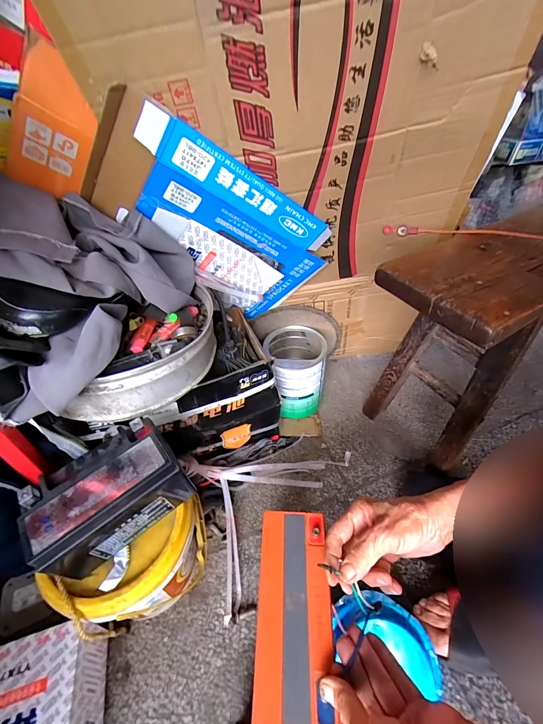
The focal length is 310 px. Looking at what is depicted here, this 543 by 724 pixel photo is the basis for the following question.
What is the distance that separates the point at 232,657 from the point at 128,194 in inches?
24.15

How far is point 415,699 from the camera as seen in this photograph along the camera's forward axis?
0.856ft

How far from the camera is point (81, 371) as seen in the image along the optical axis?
1.007 feet

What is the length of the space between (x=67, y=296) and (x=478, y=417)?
1.843 feet

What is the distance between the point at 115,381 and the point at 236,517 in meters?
0.328

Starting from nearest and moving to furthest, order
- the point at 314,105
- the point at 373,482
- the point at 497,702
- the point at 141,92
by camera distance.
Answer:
the point at 141,92 → the point at 314,105 → the point at 497,702 → the point at 373,482

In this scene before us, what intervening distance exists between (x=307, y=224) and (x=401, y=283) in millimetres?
178

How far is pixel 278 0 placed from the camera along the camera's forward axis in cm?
28.3

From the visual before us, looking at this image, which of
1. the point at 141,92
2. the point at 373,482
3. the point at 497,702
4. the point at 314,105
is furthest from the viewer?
the point at 373,482

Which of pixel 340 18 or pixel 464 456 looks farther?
pixel 464 456

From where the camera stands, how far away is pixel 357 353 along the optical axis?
773 millimetres

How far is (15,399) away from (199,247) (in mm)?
301

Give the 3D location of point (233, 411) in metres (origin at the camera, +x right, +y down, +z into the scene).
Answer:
(-0.062, 0.082, 0.516)

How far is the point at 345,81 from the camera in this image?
32.2cm

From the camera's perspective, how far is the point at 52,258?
1.053 ft

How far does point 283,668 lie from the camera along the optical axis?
0.936ft

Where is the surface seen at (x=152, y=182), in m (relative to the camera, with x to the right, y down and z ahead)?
(-0.142, -0.215, 0.375)

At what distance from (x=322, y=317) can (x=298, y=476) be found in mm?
318

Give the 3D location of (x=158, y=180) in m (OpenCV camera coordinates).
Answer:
(-0.135, -0.216, 0.372)

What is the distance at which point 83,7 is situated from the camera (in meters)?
0.250

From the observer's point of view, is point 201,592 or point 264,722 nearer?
point 264,722

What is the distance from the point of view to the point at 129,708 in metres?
0.380
